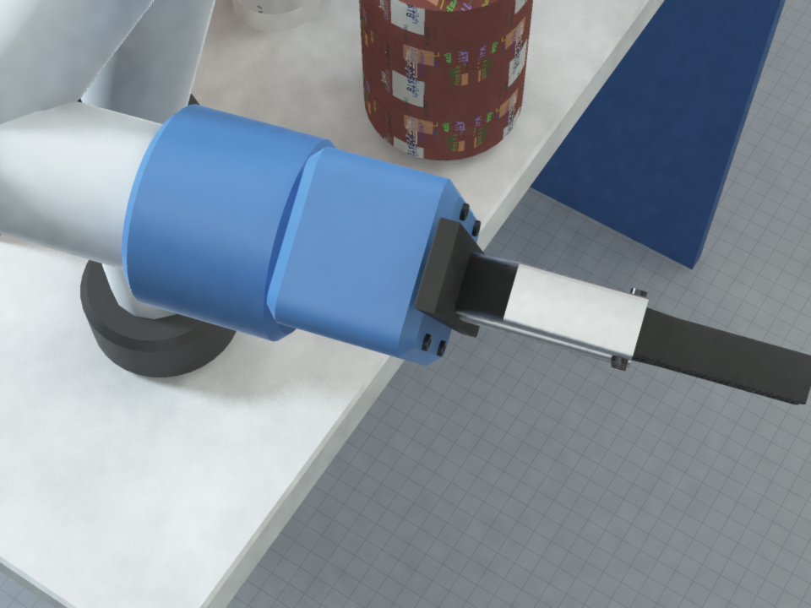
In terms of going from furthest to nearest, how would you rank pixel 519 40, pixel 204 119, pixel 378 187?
pixel 519 40
pixel 204 119
pixel 378 187

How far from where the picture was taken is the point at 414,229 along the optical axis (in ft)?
1.216

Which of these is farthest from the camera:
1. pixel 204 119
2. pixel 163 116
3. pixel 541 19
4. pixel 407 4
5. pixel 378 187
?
pixel 541 19

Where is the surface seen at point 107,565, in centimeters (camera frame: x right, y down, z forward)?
(-13.8, 12.1, 65.4)

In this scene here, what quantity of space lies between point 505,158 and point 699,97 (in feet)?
2.069

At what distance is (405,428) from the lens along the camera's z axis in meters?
1.478

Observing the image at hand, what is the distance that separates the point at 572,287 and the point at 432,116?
0.370m

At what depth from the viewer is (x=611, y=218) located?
5.200ft

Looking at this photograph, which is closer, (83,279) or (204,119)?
(204,119)

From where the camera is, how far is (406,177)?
0.373 metres

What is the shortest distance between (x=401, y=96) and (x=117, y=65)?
0.864 feet

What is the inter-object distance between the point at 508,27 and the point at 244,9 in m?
0.190

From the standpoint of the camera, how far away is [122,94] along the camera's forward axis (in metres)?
0.498

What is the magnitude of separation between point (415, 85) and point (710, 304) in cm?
91.1

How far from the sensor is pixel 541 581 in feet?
4.574

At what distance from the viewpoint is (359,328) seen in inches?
14.62

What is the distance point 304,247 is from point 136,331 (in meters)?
0.319

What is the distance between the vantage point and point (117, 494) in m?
0.671

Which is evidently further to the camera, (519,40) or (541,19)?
(541,19)

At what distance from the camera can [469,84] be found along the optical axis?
0.707 metres

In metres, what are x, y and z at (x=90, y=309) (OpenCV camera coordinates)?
(-0.152, 0.003, 0.683)

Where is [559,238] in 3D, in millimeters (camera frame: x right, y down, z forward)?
(174, -74, 1594)
